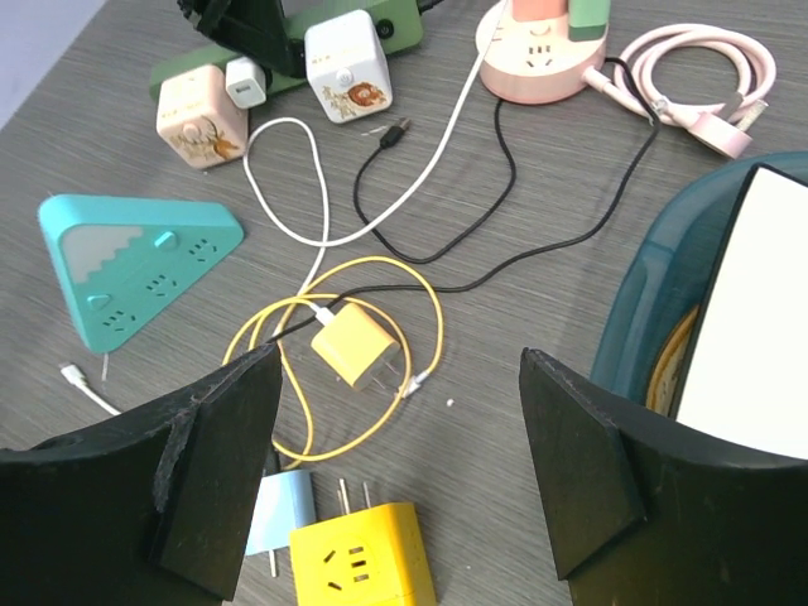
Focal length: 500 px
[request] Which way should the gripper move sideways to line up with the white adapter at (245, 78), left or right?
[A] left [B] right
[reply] [A] left
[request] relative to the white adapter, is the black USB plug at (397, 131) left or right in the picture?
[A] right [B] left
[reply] [A] right
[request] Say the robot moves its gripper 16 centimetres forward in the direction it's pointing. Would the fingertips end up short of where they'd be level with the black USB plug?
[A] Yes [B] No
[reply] [A] Yes
